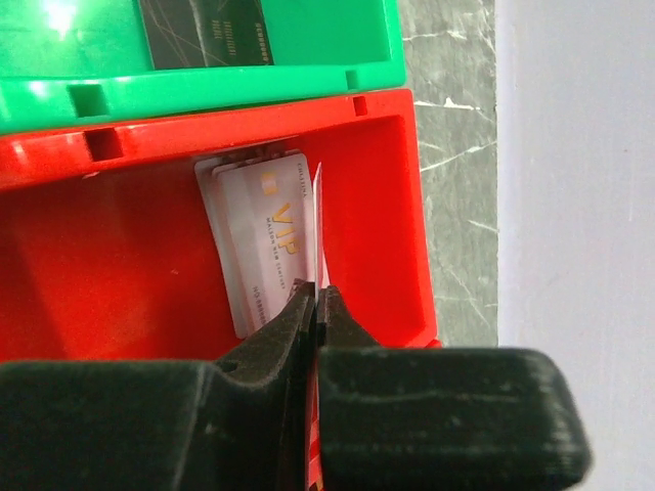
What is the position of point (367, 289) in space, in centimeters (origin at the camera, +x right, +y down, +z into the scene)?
(1.8, 2.6, 21.8)

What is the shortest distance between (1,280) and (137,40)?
105 mm

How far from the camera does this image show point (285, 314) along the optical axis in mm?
109

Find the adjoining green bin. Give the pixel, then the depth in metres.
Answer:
[307, 82], 0.132 metres

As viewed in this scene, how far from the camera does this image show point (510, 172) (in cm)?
42.2

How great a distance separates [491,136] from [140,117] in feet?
1.212

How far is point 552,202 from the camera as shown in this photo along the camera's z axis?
0.403 m

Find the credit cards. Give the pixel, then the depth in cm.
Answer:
[264,246], 19.9 cm

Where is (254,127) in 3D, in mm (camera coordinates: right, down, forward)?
(-24, -34, 117)

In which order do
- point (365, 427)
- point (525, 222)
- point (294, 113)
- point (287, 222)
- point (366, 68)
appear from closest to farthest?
1. point (365, 427)
2. point (294, 113)
3. point (366, 68)
4. point (287, 222)
5. point (525, 222)

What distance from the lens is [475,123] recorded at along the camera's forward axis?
0.373m

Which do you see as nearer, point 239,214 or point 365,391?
point 365,391

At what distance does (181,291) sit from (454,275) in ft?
0.840

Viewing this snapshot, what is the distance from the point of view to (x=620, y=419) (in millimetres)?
395

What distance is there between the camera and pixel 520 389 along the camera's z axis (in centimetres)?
3.2

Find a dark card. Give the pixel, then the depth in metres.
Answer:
(205,31), 0.179 metres

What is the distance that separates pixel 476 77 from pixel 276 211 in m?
0.267

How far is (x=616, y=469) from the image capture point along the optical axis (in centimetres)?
40.5

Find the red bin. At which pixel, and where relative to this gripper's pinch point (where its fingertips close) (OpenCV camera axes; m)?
(102, 256), offset (-0.091, -0.011, 0.012)

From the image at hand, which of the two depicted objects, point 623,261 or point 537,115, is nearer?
point 623,261

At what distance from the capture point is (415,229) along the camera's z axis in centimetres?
18.5
